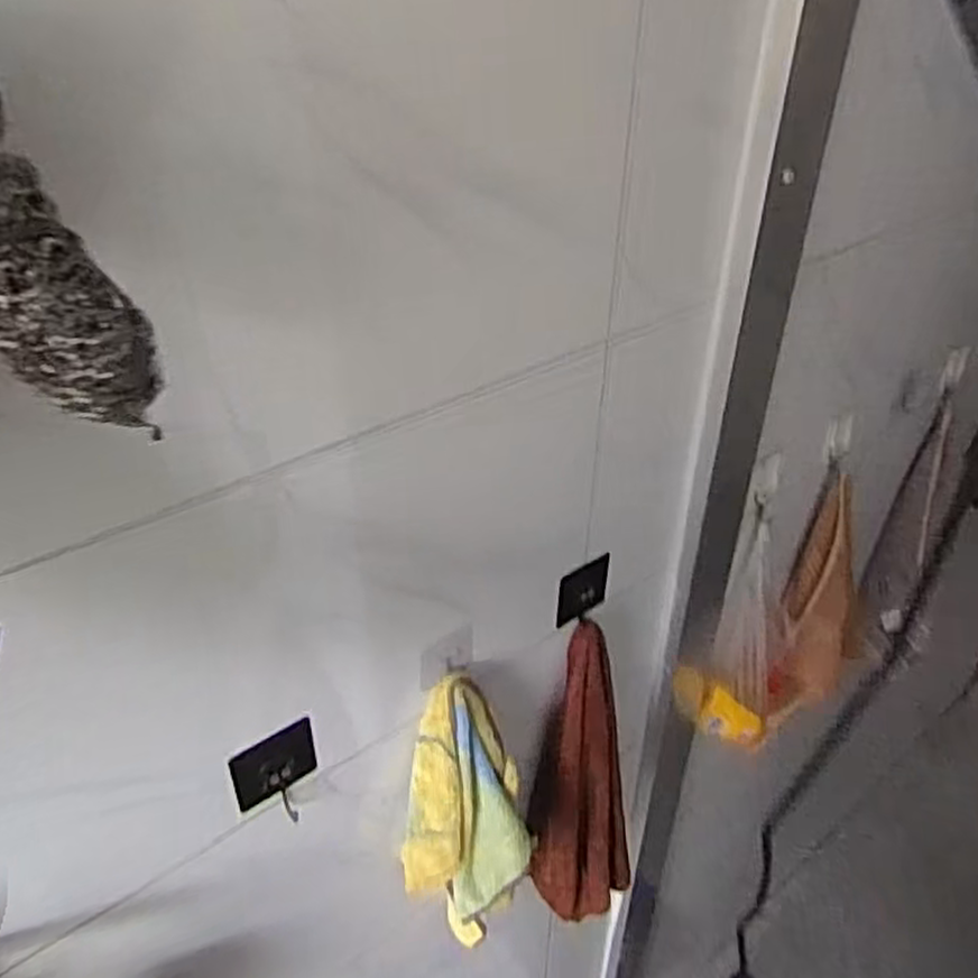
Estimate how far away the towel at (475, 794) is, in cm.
80.1
